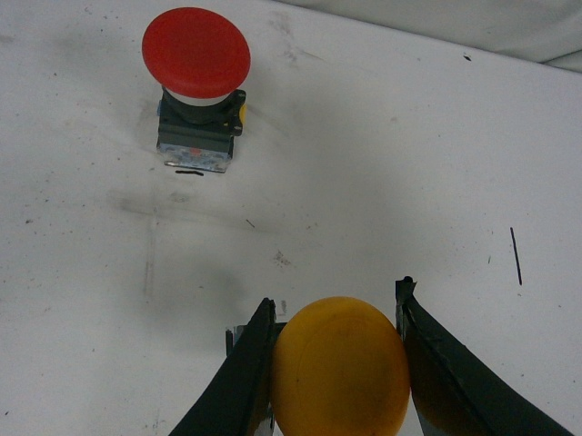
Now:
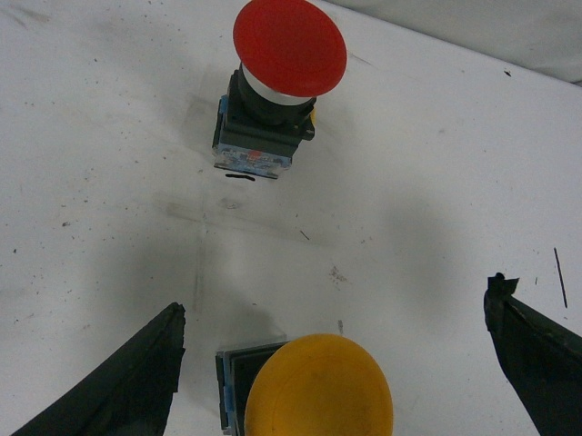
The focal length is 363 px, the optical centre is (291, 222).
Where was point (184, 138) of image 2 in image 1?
[136, 140]
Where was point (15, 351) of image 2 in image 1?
out of view
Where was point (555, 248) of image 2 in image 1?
[511, 228]
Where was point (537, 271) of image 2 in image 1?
[492, 250]
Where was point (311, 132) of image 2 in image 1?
[239, 128]
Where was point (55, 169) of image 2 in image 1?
[19, 173]
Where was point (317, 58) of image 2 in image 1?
[220, 62]
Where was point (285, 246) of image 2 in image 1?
[232, 234]
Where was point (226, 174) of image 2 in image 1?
[176, 171]
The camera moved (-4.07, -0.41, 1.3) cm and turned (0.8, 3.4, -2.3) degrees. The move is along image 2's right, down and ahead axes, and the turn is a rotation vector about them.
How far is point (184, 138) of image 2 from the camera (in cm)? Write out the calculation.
Match in image 1: (136, 140)
Lens distortion: small
Corrected for the turn = (136, 140) rotated by (-0.8, -3.4, 2.3) degrees = (114, 136)
Shift in x = 114 - 184 = -70 px
Pixels from centre = 114 - 291 = -177 px
Depth = (focal length * move right - pixels from centre * move ahead) / shift = (363 * (-4.07) - (-177) * 1.3) / (-70) = (-1477.41 - (-230.1)) / (-70) = -1247.31 / (-70) = 17.8 cm
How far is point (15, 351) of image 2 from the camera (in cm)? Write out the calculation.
Match in image 1: out of view, so can't triangulate
Estimated depth ~ 13.3 cm
